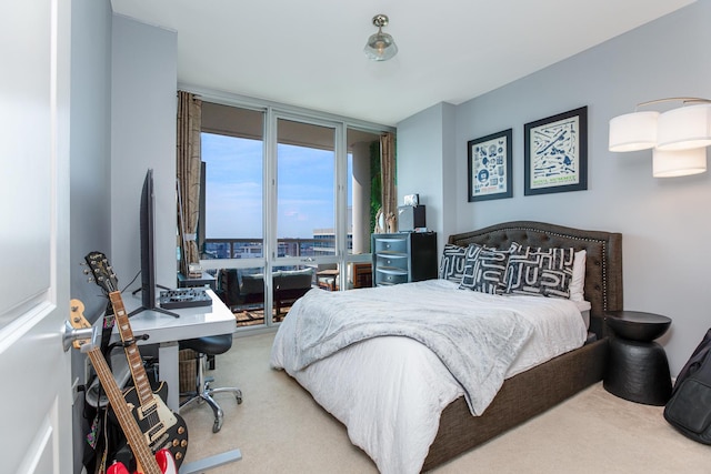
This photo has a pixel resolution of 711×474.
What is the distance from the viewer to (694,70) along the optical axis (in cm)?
239

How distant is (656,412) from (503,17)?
2.96 metres

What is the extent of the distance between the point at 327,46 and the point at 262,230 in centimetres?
223

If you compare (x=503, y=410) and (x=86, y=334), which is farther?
(x=503, y=410)

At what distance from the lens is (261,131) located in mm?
4172

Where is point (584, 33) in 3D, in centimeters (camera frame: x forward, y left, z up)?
(275, -189, 168)

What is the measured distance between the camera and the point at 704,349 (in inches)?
80.4

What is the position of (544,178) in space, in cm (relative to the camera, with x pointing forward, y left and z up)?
(332, -189, 59)

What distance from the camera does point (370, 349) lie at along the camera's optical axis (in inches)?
71.8

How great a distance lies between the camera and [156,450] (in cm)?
136

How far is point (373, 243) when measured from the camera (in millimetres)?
4516

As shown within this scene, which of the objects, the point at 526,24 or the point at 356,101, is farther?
the point at 356,101

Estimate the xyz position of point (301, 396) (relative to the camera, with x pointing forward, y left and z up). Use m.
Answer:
(2.42, 0.39, -1.16)

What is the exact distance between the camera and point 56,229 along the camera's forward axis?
668mm

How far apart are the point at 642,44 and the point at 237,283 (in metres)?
4.49

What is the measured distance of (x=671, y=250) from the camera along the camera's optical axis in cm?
249

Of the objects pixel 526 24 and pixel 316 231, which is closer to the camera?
pixel 526 24

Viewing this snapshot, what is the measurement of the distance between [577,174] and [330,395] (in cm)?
287

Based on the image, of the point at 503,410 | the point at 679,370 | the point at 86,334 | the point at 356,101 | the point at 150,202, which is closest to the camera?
the point at 86,334

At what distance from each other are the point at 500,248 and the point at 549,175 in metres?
0.86

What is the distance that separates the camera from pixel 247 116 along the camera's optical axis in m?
4.10

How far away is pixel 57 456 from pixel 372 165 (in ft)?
15.4

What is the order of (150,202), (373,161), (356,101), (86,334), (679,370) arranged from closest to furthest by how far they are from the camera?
(86,334), (150,202), (679,370), (356,101), (373,161)
